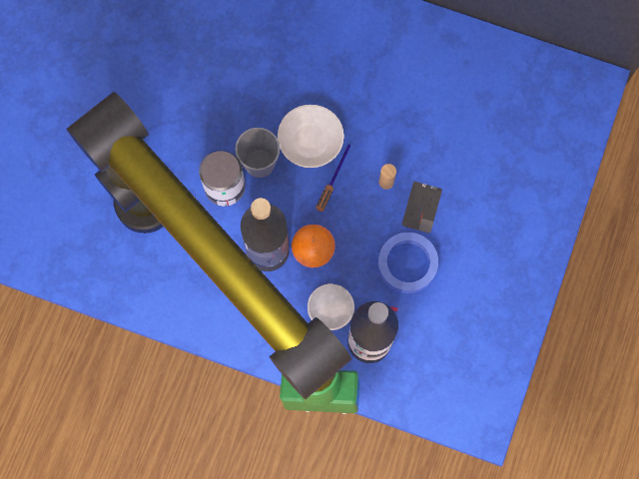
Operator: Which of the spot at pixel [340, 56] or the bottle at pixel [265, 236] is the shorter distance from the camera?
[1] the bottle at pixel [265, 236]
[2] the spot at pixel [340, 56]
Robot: 1
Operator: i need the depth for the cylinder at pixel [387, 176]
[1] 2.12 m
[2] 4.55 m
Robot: 1
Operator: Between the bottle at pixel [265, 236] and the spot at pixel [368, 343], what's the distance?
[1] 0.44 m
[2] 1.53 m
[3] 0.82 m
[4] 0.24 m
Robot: 4
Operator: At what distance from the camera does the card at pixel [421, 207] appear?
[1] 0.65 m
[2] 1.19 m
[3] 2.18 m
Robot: 3
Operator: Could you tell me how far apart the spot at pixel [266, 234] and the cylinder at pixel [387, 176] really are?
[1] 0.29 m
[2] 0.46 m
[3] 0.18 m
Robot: 1
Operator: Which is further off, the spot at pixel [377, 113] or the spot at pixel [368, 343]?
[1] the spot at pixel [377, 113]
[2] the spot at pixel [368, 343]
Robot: 1
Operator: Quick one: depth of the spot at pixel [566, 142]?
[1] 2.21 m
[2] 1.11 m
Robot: 1
